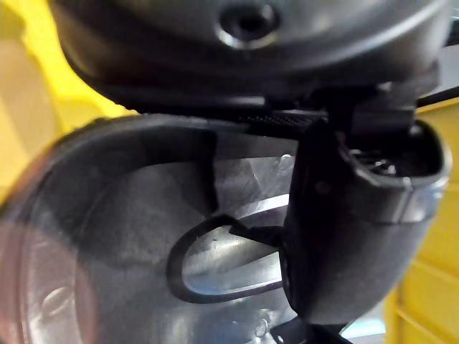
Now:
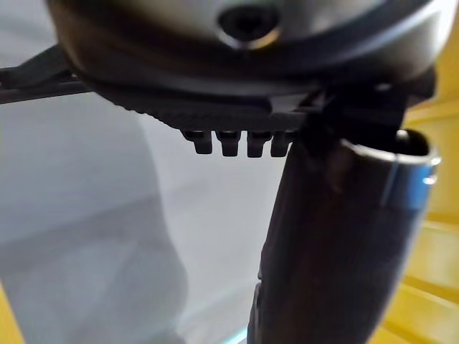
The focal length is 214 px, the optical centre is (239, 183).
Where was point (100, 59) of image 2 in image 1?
on the gripper
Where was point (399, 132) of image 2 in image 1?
on the gripper
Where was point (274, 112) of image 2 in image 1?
on the gripper
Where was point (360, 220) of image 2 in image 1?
on the gripper
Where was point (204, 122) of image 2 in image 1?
on the gripper
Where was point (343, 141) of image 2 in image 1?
on the gripper
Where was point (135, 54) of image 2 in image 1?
on the gripper
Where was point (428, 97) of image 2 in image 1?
on the gripper
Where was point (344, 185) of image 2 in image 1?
on the gripper
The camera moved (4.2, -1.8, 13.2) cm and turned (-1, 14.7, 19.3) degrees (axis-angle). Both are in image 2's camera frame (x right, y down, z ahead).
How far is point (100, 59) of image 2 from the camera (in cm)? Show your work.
In image 1: it moves with the camera, so can't triangulate
Depth ~ 3.9 cm
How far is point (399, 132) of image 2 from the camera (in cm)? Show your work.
In image 1: it moves with the camera, so can't triangulate
Depth ~ 4.7 cm
